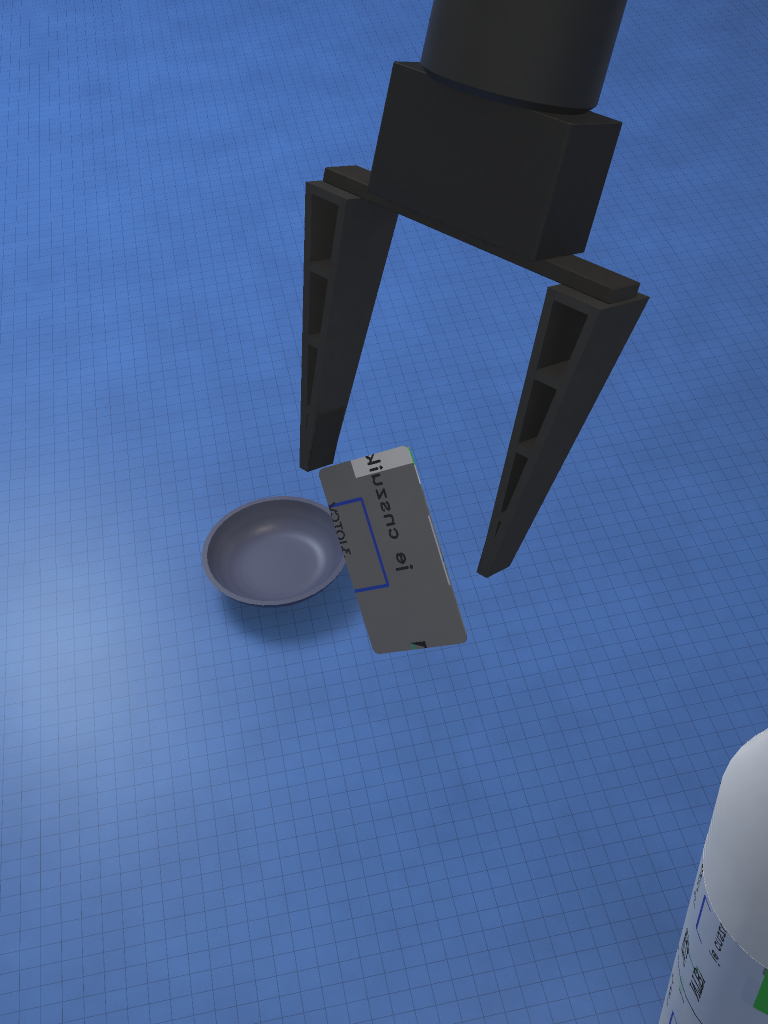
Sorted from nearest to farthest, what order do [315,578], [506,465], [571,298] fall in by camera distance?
1. [571,298]
2. [506,465]
3. [315,578]

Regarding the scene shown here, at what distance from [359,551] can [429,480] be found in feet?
0.74

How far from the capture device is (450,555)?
27.93 inches

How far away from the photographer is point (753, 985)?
1.281 feet

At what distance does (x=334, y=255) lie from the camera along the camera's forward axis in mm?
480

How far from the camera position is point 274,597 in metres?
0.69

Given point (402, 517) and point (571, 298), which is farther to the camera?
point (402, 517)

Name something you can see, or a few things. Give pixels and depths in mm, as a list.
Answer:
- bowl (273,552): 713 mm

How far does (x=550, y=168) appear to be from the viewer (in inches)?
16.12

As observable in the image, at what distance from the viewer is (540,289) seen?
0.89 metres

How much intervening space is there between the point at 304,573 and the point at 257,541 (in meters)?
0.04

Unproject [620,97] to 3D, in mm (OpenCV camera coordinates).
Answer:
(209, -367, 1081)

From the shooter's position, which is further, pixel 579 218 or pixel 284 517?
pixel 284 517

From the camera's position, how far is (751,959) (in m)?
0.38

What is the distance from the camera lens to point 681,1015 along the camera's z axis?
0.45 m

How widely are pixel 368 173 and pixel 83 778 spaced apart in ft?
1.09

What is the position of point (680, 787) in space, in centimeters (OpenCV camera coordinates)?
(14.4, 13.4, 59.4)

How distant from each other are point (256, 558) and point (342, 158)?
0.46m
